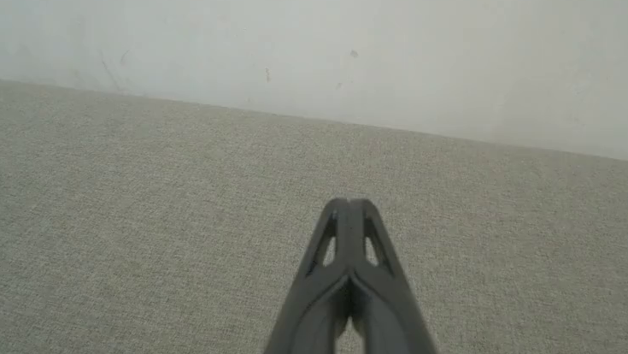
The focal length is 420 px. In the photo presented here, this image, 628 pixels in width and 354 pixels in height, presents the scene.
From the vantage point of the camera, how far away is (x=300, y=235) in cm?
31.4

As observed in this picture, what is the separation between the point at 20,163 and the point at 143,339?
0.742ft

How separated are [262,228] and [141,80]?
46.4 centimetres

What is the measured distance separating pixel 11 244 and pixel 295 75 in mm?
399

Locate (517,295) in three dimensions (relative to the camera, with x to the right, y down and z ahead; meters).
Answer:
(0.137, 0.080, 0.278)

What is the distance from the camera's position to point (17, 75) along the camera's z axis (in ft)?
2.389

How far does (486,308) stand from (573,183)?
0.685ft

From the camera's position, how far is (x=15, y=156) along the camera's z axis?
0.389m

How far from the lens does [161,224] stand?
320 mm

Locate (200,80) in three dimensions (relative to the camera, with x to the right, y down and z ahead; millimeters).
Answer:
(-171, -146, 648)

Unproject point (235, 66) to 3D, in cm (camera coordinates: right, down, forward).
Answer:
(-11.4, -16.1, 61.9)

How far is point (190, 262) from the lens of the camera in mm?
292

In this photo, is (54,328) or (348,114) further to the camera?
(348,114)

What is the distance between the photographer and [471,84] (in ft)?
1.800

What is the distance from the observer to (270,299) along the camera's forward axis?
269 mm

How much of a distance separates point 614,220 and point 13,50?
0.861 metres

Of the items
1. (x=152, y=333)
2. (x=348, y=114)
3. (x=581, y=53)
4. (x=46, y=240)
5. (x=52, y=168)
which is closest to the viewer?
(x=152, y=333)

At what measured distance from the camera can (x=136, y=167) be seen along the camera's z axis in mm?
379

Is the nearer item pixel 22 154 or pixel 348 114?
pixel 22 154

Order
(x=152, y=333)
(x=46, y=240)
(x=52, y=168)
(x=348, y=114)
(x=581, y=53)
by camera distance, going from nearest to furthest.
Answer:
1. (x=152, y=333)
2. (x=46, y=240)
3. (x=52, y=168)
4. (x=581, y=53)
5. (x=348, y=114)

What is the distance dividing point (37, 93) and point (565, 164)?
0.618 m

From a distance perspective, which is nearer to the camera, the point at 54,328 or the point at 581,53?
the point at 54,328

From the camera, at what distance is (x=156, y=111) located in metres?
0.487
